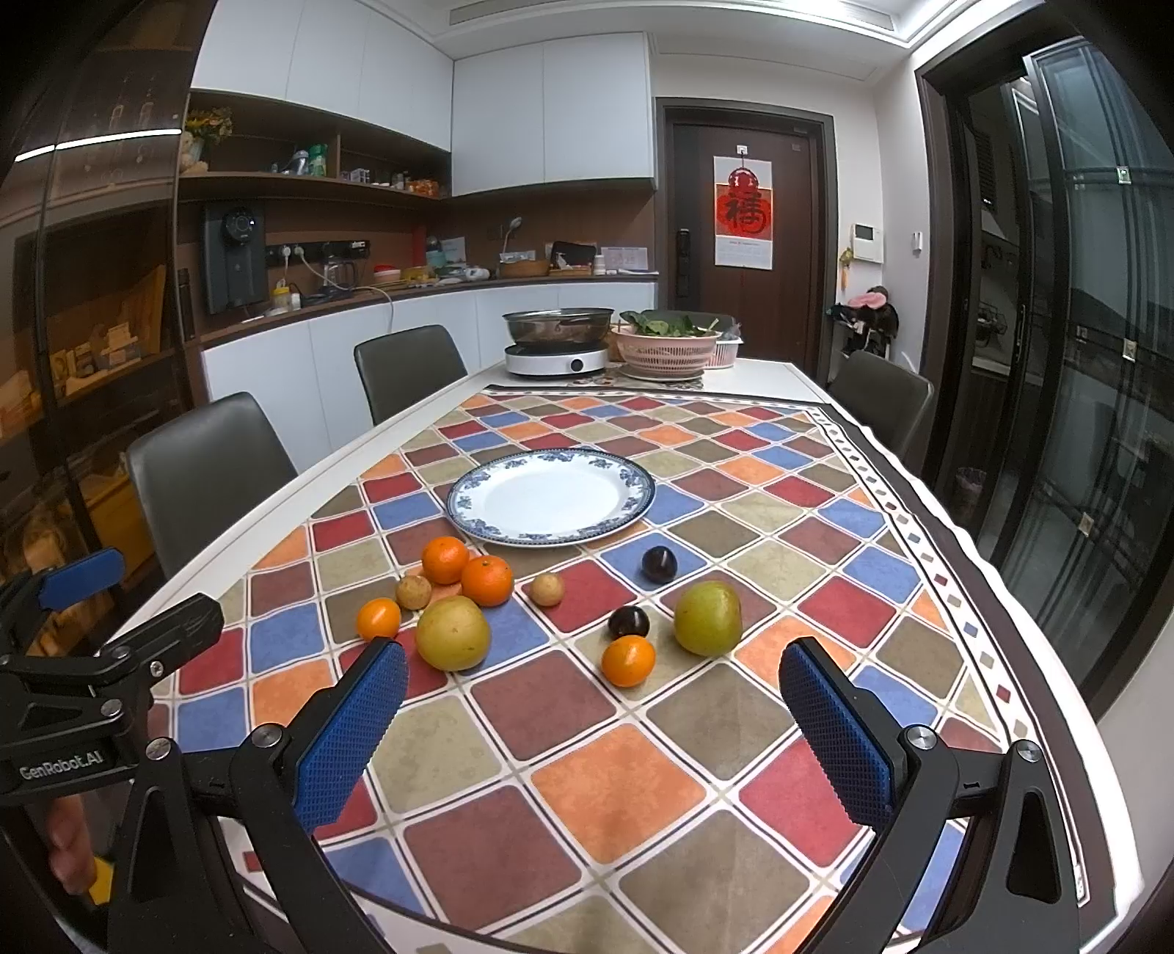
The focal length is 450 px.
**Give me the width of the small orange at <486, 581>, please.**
3.9 centimetres

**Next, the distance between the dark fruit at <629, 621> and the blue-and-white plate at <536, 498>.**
22.4 centimetres

